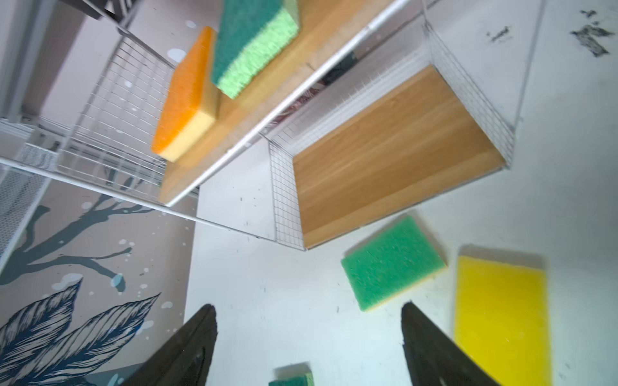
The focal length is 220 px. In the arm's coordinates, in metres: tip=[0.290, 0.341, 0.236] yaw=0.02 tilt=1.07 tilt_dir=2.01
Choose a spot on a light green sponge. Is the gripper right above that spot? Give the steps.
Light green sponge: at (393, 264)
Going straight down, the gripper lands at: (418, 307)
Error right in the image ≈ -0.016 m
Error up in the image ≈ 0.045 m
Image right, in the arm's axes = (cos(yaw), sin(yaw)) = (cos(0.02), sin(0.02)) = (1.000, 0.020)
Image up, in the arm's axes = (-sin(yaw), cos(yaw)) = (-0.020, 1.000)
Move = error right · image right + error up · image up = -0.016 · (1.000, 0.020) + 0.045 · (-0.020, 1.000) = (-0.017, 0.045) m
Goal = tip + move = (0.290, 0.341) + (-0.017, 0.045) = (0.273, 0.386) m
Distance to move = √((-0.017)² + 0.045²) = 0.048 m
Lined up (within 0.02 m)? 0.048 ≥ 0.02, so no
